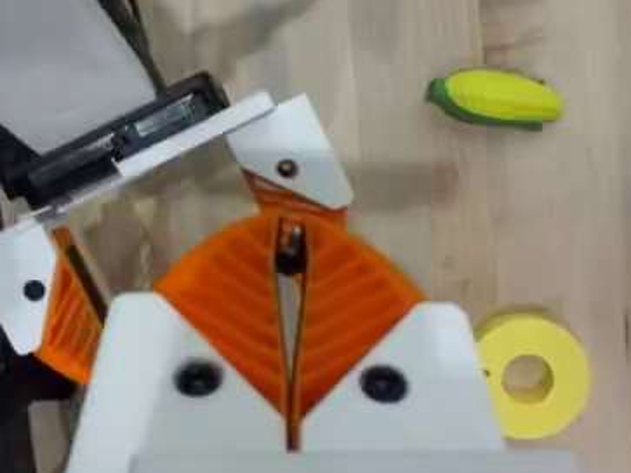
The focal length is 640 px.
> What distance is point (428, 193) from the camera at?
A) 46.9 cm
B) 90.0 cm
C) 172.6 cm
A)
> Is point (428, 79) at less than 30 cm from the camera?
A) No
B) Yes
A)
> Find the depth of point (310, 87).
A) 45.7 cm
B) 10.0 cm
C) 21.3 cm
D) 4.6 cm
A)
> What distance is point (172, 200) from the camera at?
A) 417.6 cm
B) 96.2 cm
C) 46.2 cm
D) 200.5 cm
C)
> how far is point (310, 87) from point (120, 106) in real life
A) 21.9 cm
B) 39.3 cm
A)
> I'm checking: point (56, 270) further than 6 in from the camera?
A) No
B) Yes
B)
